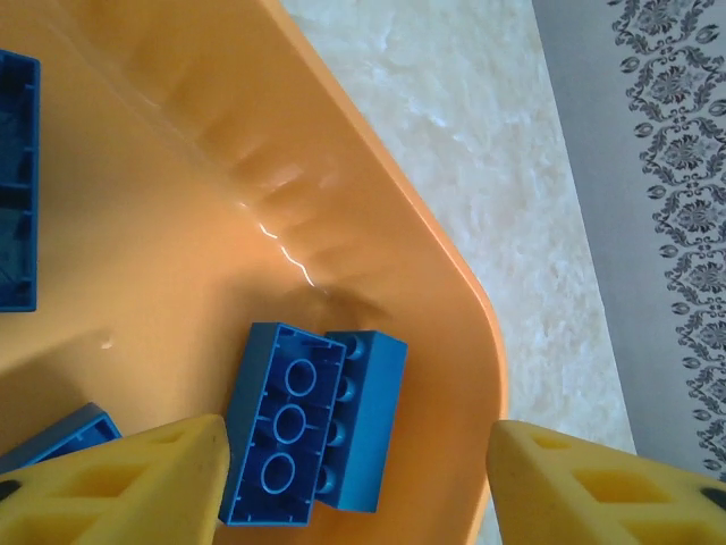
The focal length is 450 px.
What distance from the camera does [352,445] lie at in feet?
0.525

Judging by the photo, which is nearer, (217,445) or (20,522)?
(20,522)

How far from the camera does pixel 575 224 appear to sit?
0.390 metres

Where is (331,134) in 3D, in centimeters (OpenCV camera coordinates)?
(-0.8, -4.5, 14.2)

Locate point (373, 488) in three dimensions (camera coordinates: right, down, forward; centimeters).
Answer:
(0.7, 7.8, 16.4)

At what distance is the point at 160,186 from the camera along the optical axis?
5.99 inches

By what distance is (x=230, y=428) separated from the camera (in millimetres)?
153

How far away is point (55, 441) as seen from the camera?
0.373ft

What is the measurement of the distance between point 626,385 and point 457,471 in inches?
16.64

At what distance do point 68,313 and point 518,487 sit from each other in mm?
128

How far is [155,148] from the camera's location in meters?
0.152

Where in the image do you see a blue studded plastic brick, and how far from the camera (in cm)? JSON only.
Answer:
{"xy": [289, 437], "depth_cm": 15.4}

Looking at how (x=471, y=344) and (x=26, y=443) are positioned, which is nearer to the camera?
(x=26, y=443)

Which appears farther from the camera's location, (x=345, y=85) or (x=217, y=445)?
(x=345, y=85)

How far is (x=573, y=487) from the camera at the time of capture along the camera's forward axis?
64 mm

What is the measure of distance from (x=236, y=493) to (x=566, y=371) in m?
0.297

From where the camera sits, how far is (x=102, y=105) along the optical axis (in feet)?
0.465

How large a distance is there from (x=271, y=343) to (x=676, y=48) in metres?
0.425
